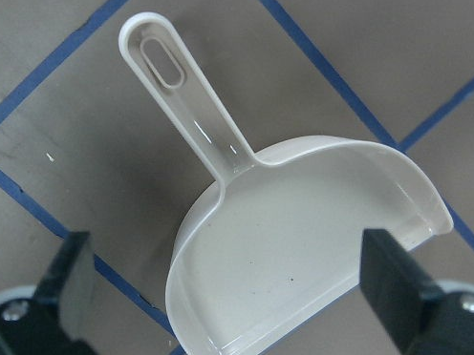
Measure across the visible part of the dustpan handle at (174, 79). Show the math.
Physical size ≈ 14.4 cm
Endpoints: (130, 18), (242, 172)
Size in pixels = sqrt((242 - 130)^2 + (172 - 18)^2) = 190 px
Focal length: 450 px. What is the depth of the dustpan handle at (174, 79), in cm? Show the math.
Depth = focal length * physical size / size in pixels = 450 * 14.4 / 190 = 34.1 cm
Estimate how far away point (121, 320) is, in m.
0.370
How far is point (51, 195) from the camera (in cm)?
34.3
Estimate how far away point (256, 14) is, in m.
0.331
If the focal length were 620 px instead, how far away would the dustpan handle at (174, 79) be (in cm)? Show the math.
Depth = focal length * physical size / size in pixels = 620 * 14.4 / 190 = 47.0 cm
